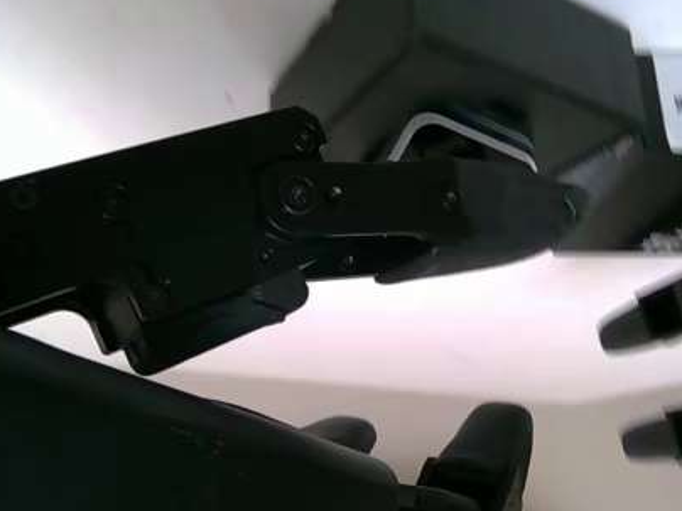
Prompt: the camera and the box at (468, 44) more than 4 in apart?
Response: Yep.

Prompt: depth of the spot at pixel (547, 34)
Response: 7.4 in.

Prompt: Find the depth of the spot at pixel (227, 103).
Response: 10.1 in.

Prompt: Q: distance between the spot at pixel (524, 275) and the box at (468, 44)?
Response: 11.8 in.

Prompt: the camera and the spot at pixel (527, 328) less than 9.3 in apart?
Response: Nope.

